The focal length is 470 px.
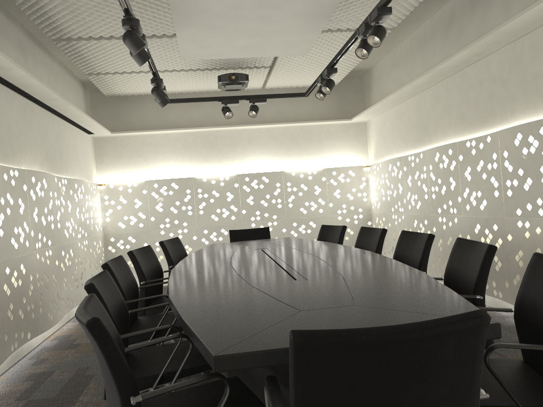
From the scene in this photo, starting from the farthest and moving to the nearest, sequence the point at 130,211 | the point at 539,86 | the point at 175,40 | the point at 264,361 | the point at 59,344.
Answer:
the point at 130,211
the point at 175,40
the point at 59,344
the point at 539,86
the point at 264,361

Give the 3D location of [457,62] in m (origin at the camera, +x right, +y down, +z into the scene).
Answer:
(1.51, -1.14, 3.81)

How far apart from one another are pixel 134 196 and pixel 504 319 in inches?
176

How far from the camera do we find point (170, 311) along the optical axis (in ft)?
10.4

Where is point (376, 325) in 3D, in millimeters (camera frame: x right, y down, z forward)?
(284, 329, 1270)

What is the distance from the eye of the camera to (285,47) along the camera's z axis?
11.5 ft

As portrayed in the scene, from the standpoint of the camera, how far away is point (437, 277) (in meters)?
2.43

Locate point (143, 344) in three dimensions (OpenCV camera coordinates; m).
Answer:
(-0.44, 0.48, 1.61)

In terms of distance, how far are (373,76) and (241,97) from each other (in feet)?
7.45

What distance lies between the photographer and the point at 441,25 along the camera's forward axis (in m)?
4.35

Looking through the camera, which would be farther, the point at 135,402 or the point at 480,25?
the point at 480,25

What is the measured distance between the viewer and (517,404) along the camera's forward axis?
1296 millimetres

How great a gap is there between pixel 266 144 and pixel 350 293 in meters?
4.88

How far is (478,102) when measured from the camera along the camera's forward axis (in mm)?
3871

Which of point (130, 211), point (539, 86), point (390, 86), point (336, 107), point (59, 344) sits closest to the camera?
point (539, 86)

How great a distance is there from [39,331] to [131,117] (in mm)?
3323

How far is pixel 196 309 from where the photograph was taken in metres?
1.63

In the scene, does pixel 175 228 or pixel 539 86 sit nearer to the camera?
pixel 539 86

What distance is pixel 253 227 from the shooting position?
6284mm

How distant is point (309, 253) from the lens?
10.1 feet

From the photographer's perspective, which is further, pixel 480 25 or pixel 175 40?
pixel 175 40

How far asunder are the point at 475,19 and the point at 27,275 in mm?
4041

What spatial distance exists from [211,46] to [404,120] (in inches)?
109
